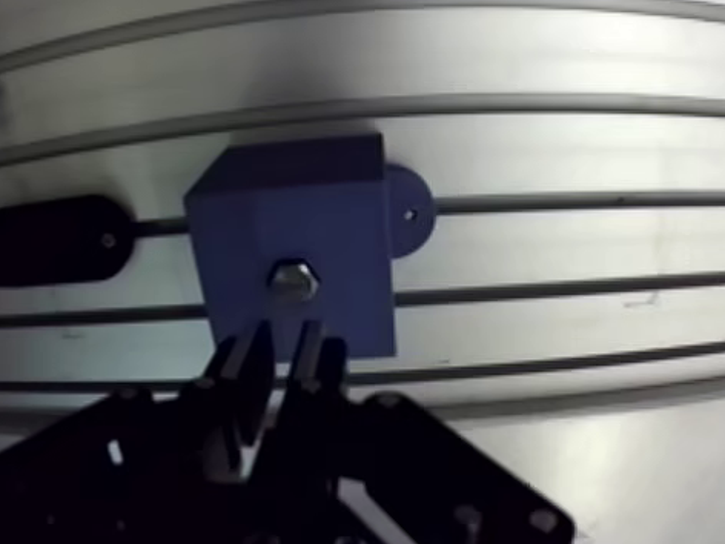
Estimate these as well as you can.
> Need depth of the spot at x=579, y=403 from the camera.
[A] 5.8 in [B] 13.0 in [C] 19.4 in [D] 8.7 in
B
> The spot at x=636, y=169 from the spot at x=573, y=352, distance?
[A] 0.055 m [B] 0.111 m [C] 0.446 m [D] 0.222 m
B
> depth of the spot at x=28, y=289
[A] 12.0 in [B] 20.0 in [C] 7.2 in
A
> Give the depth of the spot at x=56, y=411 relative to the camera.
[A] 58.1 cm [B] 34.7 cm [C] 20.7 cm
B
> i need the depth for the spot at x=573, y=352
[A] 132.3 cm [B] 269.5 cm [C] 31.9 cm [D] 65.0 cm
C
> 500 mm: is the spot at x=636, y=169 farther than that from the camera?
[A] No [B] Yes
A
